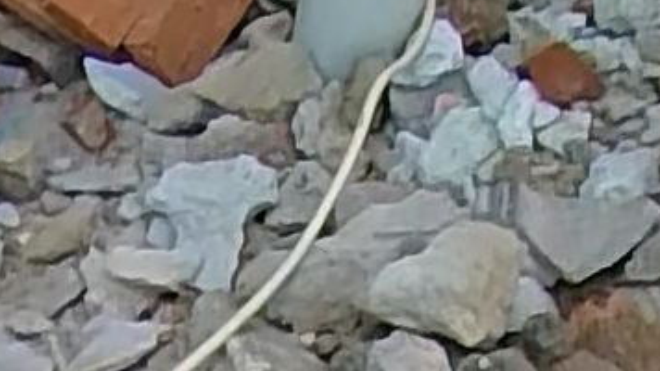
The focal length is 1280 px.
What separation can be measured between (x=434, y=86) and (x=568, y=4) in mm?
189

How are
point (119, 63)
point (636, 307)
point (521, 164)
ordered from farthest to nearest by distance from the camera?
point (119, 63), point (521, 164), point (636, 307)

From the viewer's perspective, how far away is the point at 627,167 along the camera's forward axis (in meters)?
0.996

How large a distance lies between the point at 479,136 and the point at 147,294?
0.308 m

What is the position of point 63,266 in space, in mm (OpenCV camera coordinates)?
(-237, 72, 1140)

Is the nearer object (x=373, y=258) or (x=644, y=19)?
(x=373, y=258)

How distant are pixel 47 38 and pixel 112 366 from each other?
0.647 m

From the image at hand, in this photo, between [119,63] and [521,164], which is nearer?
[521,164]

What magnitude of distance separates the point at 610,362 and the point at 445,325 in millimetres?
108

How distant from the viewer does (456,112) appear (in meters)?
1.109

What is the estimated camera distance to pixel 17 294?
1159mm

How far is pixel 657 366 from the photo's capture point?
2.827 feet

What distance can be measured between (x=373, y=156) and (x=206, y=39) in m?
0.439

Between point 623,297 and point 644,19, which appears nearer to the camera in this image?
point 623,297

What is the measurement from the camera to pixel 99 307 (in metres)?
1.078

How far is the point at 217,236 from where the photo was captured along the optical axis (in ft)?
3.512

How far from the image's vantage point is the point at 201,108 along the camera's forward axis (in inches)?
49.90

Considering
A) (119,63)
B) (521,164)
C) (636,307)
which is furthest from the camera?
(119,63)

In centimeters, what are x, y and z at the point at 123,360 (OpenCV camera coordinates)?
(-15.9, 13.4, 99.0)

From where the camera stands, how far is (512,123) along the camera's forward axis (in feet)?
3.491

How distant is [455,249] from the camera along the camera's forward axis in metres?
0.853

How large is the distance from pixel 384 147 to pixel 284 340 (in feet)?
0.808

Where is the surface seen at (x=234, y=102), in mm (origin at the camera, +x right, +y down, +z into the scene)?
(-90, -78, 1197)
